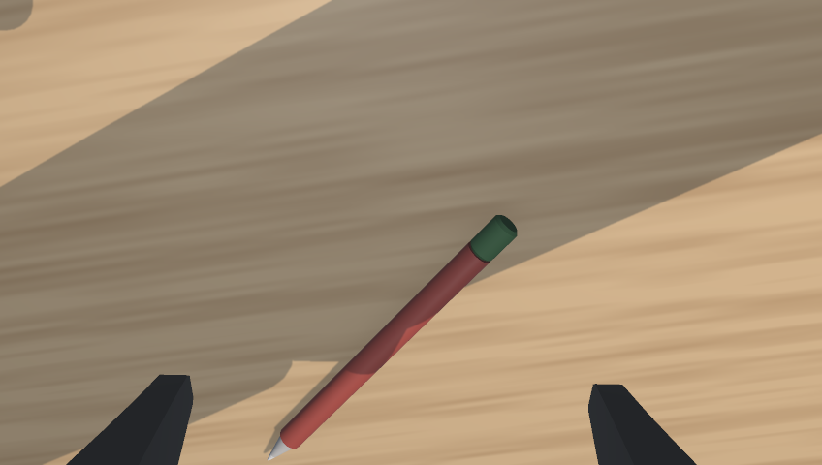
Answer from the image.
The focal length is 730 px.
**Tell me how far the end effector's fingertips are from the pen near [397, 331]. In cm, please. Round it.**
8

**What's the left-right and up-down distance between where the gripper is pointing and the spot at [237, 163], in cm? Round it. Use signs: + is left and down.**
[4, -1]

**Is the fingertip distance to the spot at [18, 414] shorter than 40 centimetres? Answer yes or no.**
Yes

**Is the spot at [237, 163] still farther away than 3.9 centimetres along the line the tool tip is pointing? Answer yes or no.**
Yes

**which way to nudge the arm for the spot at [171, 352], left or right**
left

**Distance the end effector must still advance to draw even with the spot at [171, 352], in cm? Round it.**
7

